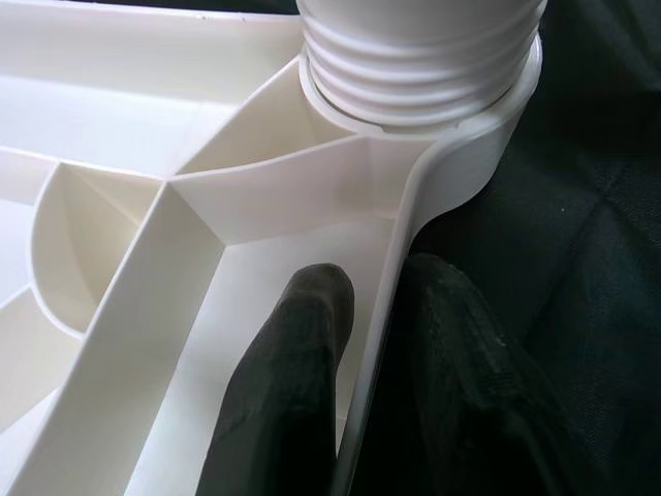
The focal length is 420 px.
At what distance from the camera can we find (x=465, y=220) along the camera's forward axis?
0.122m

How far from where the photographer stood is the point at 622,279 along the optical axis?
0.108m

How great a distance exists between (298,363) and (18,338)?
4.11 inches

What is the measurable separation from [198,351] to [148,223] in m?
0.042

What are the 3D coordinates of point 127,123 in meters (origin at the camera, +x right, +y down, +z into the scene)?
(-0.087, -0.053, 0.176)

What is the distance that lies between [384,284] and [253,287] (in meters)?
0.064

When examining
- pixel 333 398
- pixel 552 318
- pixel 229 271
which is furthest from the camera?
pixel 229 271

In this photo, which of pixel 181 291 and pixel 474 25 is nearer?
pixel 474 25

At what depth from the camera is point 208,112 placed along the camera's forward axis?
0.169m

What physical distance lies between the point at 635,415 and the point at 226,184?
4.42 inches

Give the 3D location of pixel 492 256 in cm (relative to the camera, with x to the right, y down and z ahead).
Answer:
(4.4, 0.2, 11.6)

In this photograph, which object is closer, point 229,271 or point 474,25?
point 474,25

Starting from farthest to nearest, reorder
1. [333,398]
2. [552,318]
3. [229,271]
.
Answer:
[229,271] > [552,318] > [333,398]

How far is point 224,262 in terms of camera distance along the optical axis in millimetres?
138

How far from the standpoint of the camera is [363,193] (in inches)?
4.59

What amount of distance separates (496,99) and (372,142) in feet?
0.094

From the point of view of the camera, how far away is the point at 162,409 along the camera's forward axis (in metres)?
0.121

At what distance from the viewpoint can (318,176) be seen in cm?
11.0

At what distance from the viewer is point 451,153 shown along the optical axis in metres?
0.092

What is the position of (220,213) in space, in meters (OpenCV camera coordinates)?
(-0.034, -0.010, 0.126)

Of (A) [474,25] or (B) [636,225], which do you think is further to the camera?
(B) [636,225]

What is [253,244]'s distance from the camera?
13.8 centimetres

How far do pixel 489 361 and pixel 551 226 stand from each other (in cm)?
7.1
